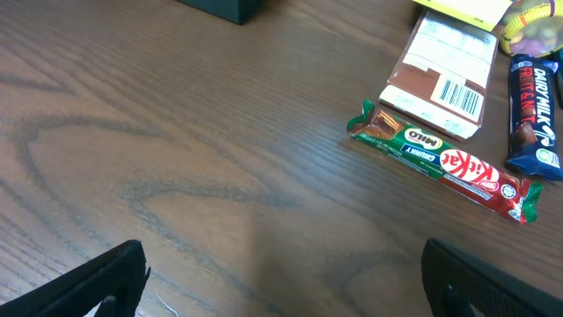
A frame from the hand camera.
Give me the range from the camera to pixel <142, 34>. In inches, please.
Approximately 10.1 in
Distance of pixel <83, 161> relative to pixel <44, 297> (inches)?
Approximately 6.2 in
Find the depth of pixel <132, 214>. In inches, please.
Approximately 7.1 in
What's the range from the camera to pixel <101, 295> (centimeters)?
Approximately 7.5 cm
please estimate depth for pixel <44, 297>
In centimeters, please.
Approximately 6.1 cm
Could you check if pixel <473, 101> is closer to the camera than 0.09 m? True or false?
False
